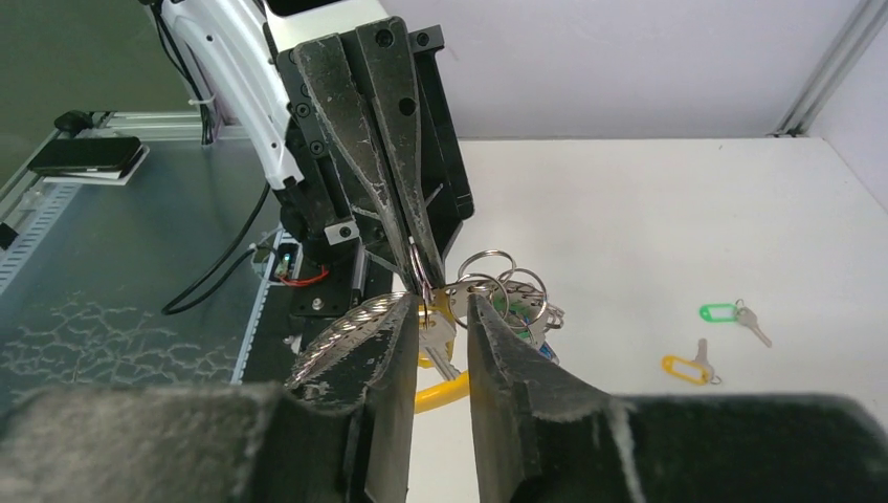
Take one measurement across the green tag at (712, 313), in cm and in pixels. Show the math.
Actual size ≈ 4.3 cm
Endpoints: (700, 313), (735, 313)
Size in the image = 735 − 700 = 35 px
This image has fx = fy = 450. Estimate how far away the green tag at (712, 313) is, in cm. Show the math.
Depth = focal length × actual size ÷ size in the image = 450 × 4.3 ÷ 35 = 55.3 cm
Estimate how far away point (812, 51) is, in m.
0.70
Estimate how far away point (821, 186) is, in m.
0.67
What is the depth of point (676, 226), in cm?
62.7
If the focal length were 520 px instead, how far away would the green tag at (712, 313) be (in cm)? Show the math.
Depth = focal length × actual size ÷ size in the image = 520 × 4.3 ÷ 35 = 63.9 cm
